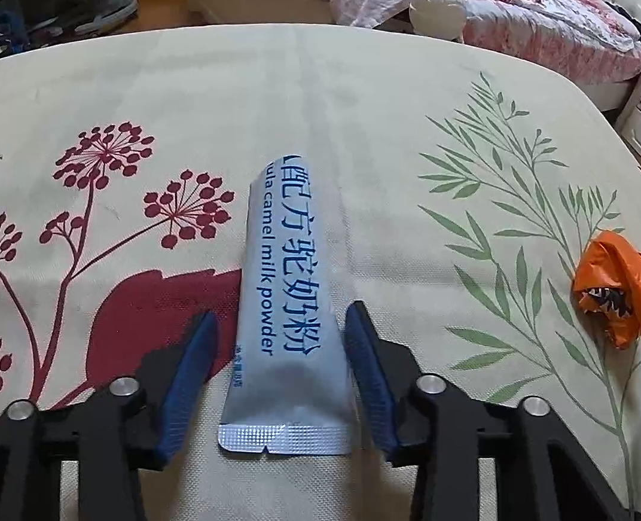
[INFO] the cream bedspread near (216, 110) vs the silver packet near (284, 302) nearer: The silver packet
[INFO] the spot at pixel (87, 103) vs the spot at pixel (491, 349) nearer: The spot at pixel (491, 349)
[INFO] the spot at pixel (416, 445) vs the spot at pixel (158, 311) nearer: The spot at pixel (416, 445)
